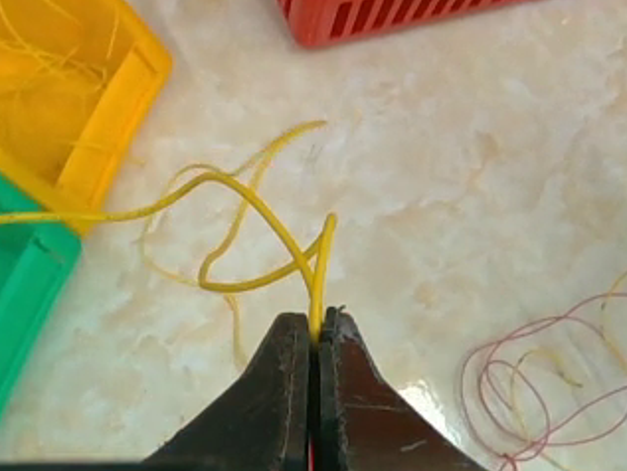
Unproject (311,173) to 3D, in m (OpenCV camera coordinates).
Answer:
(-0.001, -0.037, 0.465)

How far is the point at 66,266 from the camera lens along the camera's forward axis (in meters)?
0.384

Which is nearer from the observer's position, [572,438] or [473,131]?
[572,438]

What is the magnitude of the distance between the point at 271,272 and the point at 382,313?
0.220 ft

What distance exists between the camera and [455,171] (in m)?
0.483

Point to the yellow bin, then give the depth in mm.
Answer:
[123,113], 418 mm

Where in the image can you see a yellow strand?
[66, 216]

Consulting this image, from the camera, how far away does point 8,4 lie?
1.394ft

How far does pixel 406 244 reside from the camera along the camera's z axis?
1.505 ft

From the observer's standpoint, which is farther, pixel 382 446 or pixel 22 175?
pixel 22 175

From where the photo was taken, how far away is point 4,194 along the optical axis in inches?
13.95

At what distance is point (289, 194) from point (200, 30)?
0.124 meters

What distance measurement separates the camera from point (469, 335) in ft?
1.457

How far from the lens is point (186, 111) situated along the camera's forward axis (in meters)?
0.466

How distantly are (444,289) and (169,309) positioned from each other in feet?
0.518

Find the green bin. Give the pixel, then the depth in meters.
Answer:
(16, 333), 0.363 meters

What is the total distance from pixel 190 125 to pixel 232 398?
379 millimetres

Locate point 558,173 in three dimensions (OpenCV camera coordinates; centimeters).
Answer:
(15.7, -4.0, 49.6)

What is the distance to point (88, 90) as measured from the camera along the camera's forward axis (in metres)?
0.453

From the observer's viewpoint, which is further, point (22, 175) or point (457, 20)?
point (457, 20)
